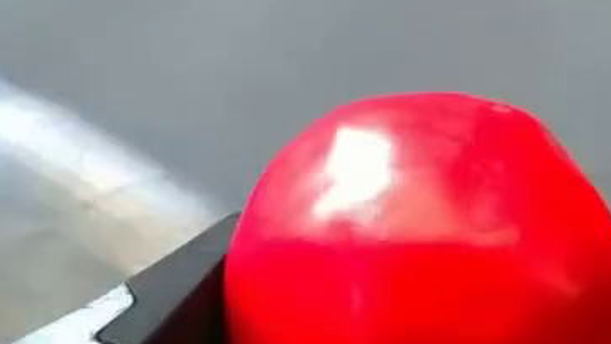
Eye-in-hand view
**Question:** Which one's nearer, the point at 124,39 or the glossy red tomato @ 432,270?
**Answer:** The glossy red tomato @ 432,270 is nearer the lens.

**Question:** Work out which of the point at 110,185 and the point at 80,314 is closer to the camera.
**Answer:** Should be the point at 80,314.

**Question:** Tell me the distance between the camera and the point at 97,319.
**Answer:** Looks like 7.0 cm.

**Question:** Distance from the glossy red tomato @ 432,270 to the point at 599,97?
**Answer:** Approximately 24.3 cm.

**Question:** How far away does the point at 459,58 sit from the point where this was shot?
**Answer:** Roughly 26.5 cm.

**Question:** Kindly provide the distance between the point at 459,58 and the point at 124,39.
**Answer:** That's roughly 16.5 cm.

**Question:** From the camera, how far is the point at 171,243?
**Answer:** It's about 27.2 cm away.

